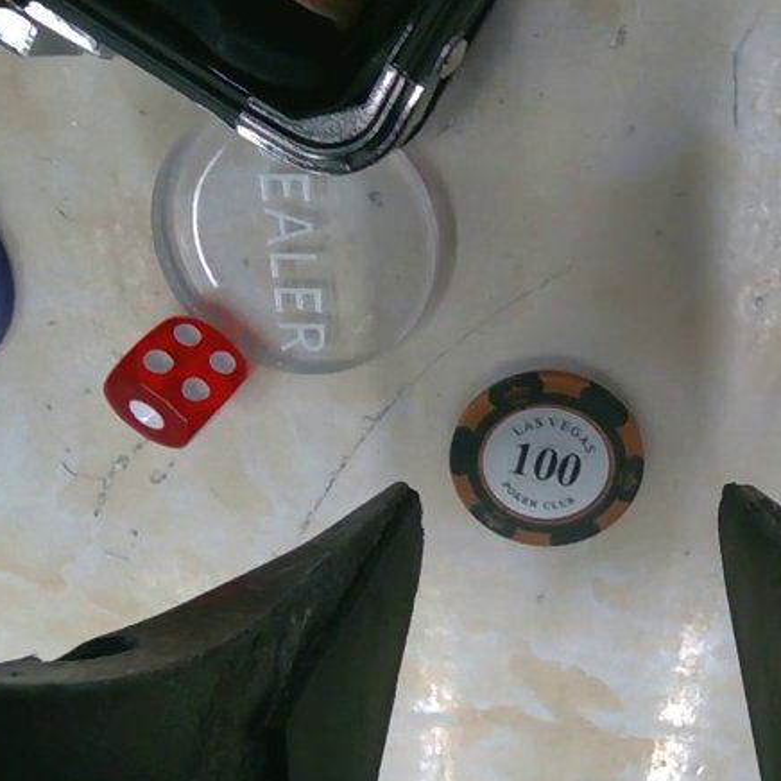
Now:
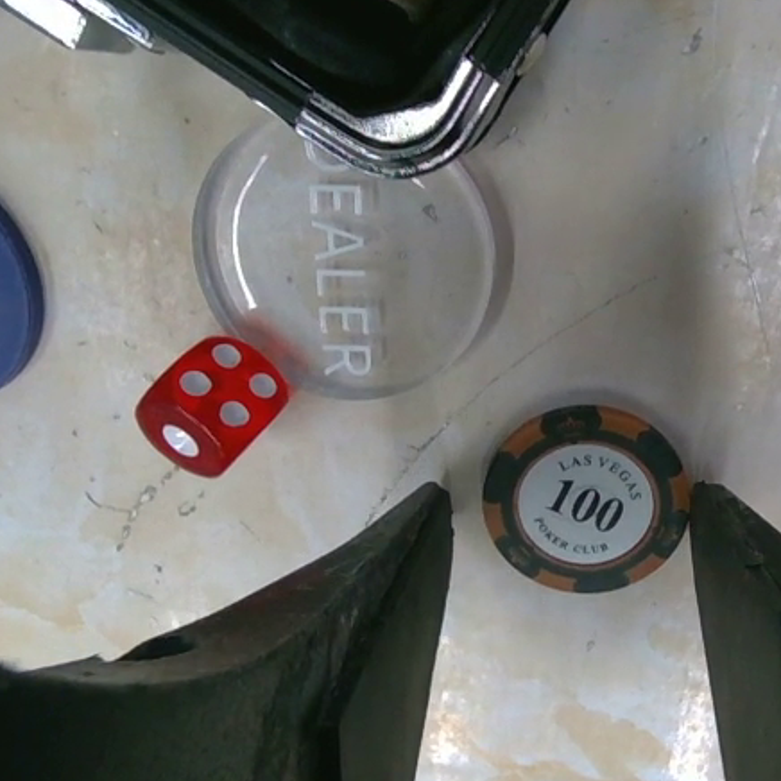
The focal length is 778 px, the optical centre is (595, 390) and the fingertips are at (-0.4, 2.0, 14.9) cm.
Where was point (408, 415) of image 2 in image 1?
[362, 387]
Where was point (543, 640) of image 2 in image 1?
[496, 594]
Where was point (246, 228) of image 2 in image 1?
[203, 214]
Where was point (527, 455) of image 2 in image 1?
[483, 426]
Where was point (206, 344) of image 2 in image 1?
[168, 324]
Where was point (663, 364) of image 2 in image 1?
[603, 337]
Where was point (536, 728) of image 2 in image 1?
[492, 675]
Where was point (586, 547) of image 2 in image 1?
[554, 502]
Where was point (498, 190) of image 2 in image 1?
[440, 177]
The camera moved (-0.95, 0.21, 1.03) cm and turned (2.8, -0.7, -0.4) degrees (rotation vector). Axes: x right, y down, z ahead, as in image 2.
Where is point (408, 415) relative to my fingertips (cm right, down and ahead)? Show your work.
Same point in image 1: (362, 387)
Lens distortion: small
With the camera's turn undone = (362, 387) rotated by (-2.8, 0.7, 0.4) degrees = (372, 423)
Disparity in x = 372 - 408 = -36 px
Pixels from centre = 372 - 595 = -223 px
Depth = (focal length · move right - pixels from centre · move ahead) / disparity = (778 · (-0.95) - (-223) · 1.03) / (-36) = (-739.1 - (-229.69)) / (-36) = -509.41 / (-36) = 14.2 cm
Right of the camera = (x - centre x) · depth / focal length = (408 - 595) · 14.2 / 778 = -3.4 cm
Down from the camera = (y - centre y) · depth / focal length = (415 - 390) · 14.2 / 778 = 0.5 cm
Offset = (right, down, depth) - fingertips = (-3.4, 0.5, 14.2) - (-0.4, 2.0, 14.9) = (-3.0, -1.5, -0.7) cm
Would the fingertips close on that exact spot? maybe
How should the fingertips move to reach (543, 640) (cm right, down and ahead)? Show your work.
Same point in image 1: (496, 594)
Lens distortion: small
With the camera's turn undone = (496, 594) rotated by (-2.8, 0.7, 0.4) degrees = (503, 634)
Disparity in x = 503 - 543 = -40 px
Pixels from centre = 503 - 595 = -92 px
Depth = (focal length · move right - pixels from centre · move ahead) / disparity = (778 · (-0.95) - (-92) · 1.03) / (-40) = (-739.1 - (-94.76)) / (-40) = -644.34 / (-40) = 16.1 cm
Right of the camera = (x - centre x) · depth / focal length = (543 - 595) · 16.1 / 778 = -1.1 cm
Down from the camera = (y - centre y) · depth / focal length = (640 - 390) · 16.1 / 778 = 5.2 cm
Offset = (right, down, depth) - fingertips = (-1.1, 5.2, 16.1) - (-0.4, 2.0, 14.9) = (-0.7, 3.2, 1.2) cm
Would the fingertips close on that exact spot? no
